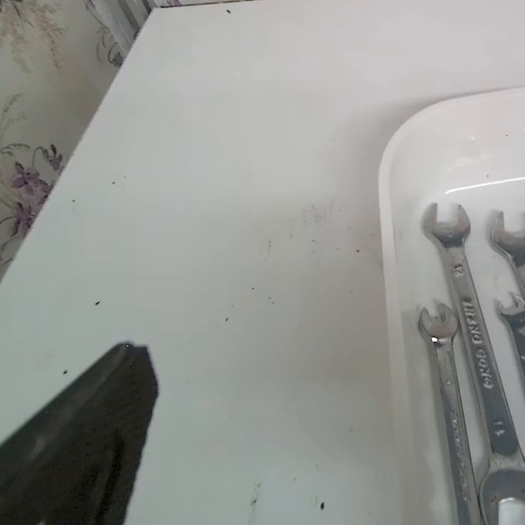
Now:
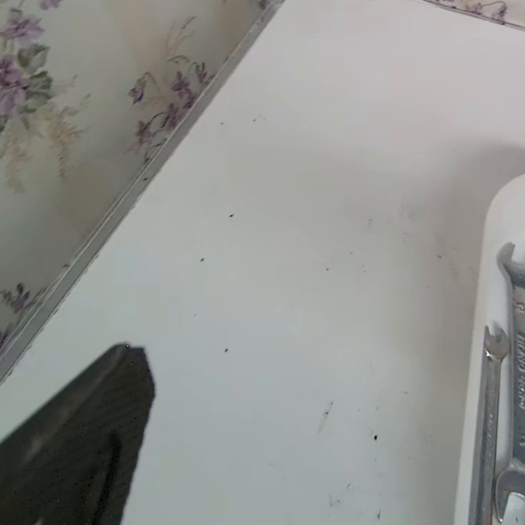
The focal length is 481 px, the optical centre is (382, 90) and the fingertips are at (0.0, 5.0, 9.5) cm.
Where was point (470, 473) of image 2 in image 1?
[444, 498]
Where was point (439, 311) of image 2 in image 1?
[369, 312]
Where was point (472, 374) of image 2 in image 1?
[398, 379]
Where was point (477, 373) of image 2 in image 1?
[412, 374]
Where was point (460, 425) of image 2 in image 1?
[415, 444]
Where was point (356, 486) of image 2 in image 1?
out of view
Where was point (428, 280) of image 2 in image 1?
[348, 283]
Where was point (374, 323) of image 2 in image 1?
[294, 361]
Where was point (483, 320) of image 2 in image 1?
[413, 304]
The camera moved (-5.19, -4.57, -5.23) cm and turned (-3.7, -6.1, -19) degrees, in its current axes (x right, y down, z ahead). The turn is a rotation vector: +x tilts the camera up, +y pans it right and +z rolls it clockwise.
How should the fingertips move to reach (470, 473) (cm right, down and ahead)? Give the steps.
In image 1: (444, 498)
Lens distortion: small
With the camera's turn undone = (444, 498) rotated by (3.7, 6.1, 19) degrees = (365, 455)
Disparity in x = 365 - 470 = -105 px
Pixels from centre = 365 - 382 = -17 px
Depth = (focal length × move right - pixels from centre × move ahead) / disparity = (481 × (-5.19) - (-17) × (-5.23)) / (-105) = (-2496.39 - 88.91) / (-105) = -2585.3 / (-105) = 24.6 cm
Right of the camera ≈ 4.5 cm
Down from the camera ≈ 18.3 cm
Offset = (right, down, depth) - fingertips = (4.5, 18.3, 24.6) - (0.0, 5.0, 9.5) = (4.5, 13.3, 15.1) cm
If I closed now, would that point be between the fingertips? no
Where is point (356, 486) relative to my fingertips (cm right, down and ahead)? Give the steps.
In image 1: out of view, so can't triangulate
Depth ≈ 26.4 cm
Right of the camera ≈ -1.5 cm
Down from the camera ≈ 20.4 cm
Offset = (right, down, depth) - fingertips = (-1.5, 20.4, 26.4) - (0.0, 5.0, 9.5) = (-1.5, 15.4, 16.9) cm
If I closed now, would that point be between the fingertips? no
